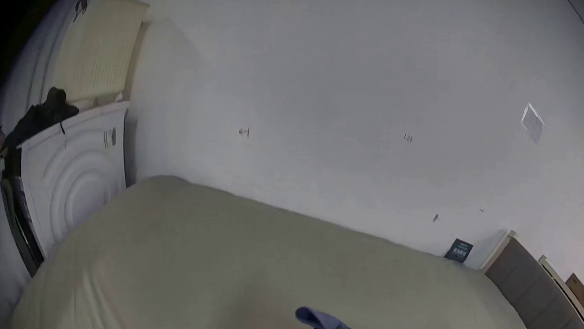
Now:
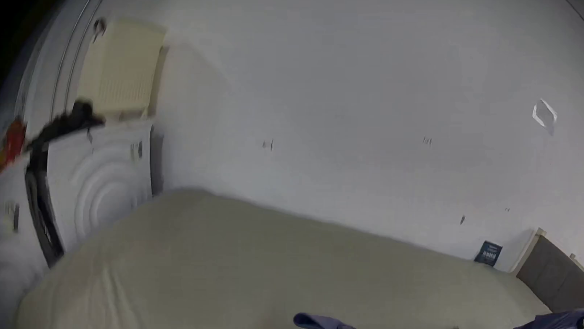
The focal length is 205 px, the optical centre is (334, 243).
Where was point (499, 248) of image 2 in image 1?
[470, 246]
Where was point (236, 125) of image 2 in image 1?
[214, 112]
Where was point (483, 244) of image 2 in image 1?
[454, 241]
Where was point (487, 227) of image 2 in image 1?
[459, 226]
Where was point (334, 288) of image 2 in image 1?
[304, 288]
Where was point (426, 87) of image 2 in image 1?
[413, 85]
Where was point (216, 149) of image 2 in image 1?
[192, 136]
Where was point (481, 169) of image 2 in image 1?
[460, 171]
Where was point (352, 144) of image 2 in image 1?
[330, 138]
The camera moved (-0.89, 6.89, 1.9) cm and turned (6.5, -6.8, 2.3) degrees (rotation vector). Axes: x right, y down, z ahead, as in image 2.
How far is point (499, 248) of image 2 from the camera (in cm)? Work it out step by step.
Match in image 1: (470, 246)
Lens distortion: too large to triangulate
Depth ≈ 96.4 cm
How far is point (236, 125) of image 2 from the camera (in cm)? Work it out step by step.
Match in image 1: (214, 112)
Lens distortion: too large to triangulate
Depth ≈ 73.4 cm
